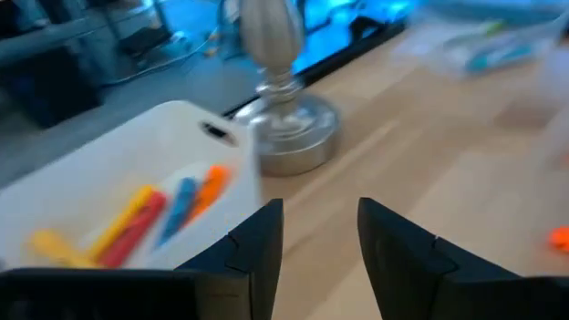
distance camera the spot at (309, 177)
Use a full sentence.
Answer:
The spot at (309, 177) is at a depth of 0.319 m.
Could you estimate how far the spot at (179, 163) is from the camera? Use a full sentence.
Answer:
The distance from the camera to the spot at (179, 163) comes out to 0.338 m.
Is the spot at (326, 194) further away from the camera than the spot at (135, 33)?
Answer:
no
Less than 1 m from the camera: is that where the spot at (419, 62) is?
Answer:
yes
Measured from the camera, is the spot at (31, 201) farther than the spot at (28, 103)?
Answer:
no
